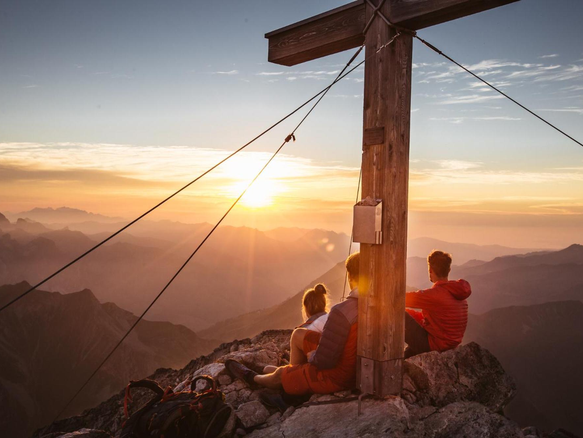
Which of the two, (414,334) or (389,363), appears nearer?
(389,363)

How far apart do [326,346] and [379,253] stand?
1233 mm

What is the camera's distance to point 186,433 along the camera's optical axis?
5.04 meters

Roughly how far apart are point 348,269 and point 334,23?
3093mm

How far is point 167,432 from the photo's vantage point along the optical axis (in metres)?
4.92

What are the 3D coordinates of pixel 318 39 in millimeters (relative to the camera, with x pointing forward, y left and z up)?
(6124, -353, 2317)

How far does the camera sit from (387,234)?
526cm

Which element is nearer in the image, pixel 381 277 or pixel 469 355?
pixel 381 277

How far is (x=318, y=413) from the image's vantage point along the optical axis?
5.41 metres

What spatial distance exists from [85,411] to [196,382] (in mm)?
4418

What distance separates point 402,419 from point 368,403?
0.44m

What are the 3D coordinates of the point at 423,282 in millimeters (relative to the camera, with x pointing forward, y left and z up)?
(57552, -15987, -7734)

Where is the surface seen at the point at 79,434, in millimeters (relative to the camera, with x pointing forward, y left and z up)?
(5412, 2412, -2454)

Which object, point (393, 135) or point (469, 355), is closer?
point (393, 135)

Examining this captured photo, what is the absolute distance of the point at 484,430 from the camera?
5.02 metres

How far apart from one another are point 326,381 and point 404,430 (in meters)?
1.13

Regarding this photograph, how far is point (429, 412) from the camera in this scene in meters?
5.44

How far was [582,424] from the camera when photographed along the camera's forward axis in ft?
256

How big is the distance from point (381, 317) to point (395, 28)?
3.26 metres

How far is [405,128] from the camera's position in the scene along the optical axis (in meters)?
5.37

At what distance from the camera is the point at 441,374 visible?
6003 mm
